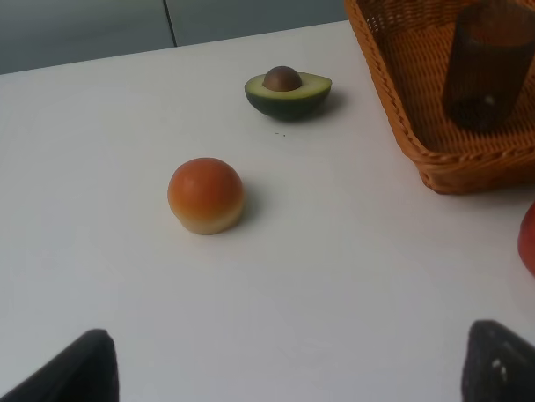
1. Forward distance along the gripper's axis, fingertips to the apple (m)? Number only.
0.254
2. How far left/right must the TCP travel to sit in line with the apple (m)? Number only. Use signs: + is right.
0.190
